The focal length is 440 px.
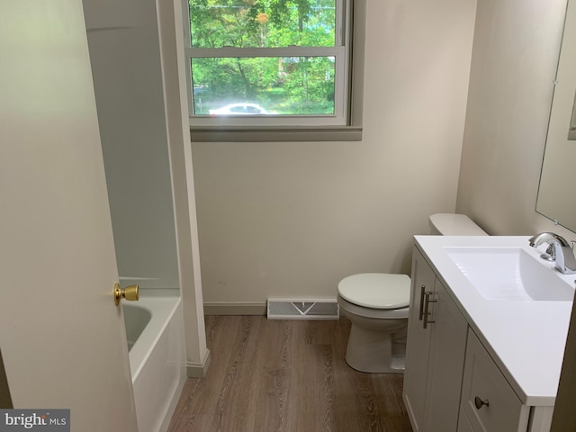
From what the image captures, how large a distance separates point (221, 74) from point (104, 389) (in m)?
1.99

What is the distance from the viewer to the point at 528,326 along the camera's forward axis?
3.53 ft

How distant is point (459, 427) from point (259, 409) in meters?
1.10

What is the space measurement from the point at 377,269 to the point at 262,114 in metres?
1.21

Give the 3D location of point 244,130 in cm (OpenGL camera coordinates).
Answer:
(-25, 50, -255)

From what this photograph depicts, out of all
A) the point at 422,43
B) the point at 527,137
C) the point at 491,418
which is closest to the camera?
the point at 491,418

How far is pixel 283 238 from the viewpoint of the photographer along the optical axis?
9.02 feet

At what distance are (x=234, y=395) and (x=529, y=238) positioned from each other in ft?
4.94

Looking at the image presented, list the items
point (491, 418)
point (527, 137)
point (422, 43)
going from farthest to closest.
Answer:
point (422, 43), point (527, 137), point (491, 418)

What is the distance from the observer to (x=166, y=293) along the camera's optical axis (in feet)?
6.98

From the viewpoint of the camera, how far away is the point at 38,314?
74 cm

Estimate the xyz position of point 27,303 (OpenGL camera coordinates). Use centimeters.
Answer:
(-42, -14, -71)

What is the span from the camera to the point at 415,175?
2.60m

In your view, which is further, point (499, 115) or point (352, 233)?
point (352, 233)

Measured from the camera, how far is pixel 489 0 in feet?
7.14

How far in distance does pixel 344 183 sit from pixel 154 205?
1150mm

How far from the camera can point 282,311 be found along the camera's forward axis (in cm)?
285

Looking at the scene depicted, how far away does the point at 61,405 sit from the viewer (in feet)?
2.67

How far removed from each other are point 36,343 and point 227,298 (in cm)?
218

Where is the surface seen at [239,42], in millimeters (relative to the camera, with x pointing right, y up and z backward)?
(-279, 1006, -2537)

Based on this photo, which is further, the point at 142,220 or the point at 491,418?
the point at 142,220

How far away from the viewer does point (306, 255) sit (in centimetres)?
278

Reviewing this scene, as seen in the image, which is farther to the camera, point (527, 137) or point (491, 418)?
point (527, 137)
